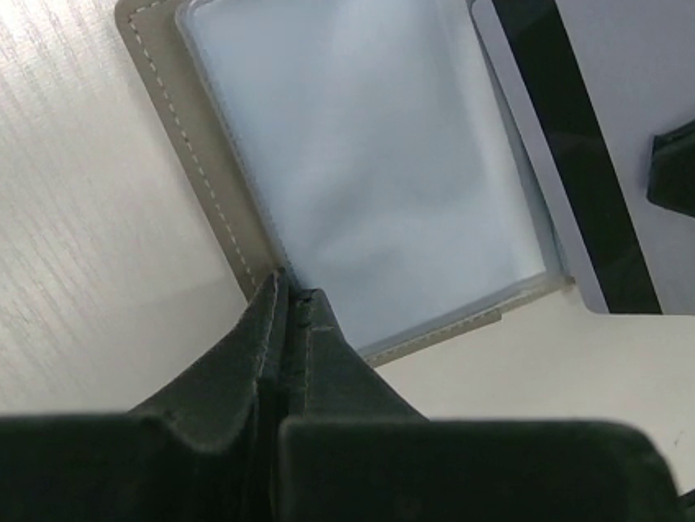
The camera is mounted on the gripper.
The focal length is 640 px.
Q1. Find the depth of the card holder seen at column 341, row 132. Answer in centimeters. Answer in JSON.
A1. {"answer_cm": 13.9}

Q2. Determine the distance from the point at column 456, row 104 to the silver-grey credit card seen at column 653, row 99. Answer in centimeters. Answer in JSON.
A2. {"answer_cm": 3.9}

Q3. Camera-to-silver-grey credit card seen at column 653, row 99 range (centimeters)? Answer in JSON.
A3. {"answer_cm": 12.7}

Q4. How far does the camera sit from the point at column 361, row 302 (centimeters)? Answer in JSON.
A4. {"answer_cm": 15.7}

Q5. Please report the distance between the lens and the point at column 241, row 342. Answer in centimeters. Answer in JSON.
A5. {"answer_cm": 10.6}

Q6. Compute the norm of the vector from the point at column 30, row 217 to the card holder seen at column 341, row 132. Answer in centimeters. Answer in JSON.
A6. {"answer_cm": 7.1}

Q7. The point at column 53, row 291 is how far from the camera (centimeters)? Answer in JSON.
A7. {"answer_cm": 14.5}

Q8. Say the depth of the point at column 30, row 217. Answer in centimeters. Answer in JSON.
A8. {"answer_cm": 13.7}

